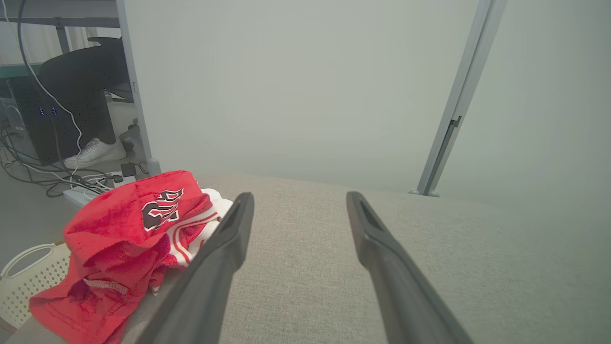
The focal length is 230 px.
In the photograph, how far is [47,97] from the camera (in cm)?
108.1

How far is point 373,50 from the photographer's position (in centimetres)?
64.6

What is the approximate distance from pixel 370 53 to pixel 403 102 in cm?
17.1

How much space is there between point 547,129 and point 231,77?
0.989 metres

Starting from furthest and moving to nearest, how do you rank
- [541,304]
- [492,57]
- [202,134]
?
[202,134]
[492,57]
[541,304]

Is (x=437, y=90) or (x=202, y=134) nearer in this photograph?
(x=437, y=90)

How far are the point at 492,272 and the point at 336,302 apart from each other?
0.227 meters

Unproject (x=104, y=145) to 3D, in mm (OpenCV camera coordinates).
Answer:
(-1194, -229, 1357)

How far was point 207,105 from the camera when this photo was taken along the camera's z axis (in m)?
0.766

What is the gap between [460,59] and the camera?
0.632 metres

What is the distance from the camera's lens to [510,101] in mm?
667

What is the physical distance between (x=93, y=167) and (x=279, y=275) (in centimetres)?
155.8

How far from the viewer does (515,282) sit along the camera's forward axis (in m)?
0.297

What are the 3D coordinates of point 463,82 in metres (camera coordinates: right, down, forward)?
(0.457, -0.291, 0.661)

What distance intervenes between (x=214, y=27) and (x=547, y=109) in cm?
100.6

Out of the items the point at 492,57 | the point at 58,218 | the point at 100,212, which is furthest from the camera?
the point at 58,218

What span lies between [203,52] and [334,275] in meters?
0.731

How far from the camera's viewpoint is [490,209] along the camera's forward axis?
1.579 ft

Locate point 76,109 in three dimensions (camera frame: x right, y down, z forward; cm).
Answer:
(-123.1, -40.1, 120.5)

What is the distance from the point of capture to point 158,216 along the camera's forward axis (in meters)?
0.286

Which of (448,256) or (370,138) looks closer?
(448,256)

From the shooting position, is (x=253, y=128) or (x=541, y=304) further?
(x=253, y=128)

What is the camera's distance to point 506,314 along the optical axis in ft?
0.837
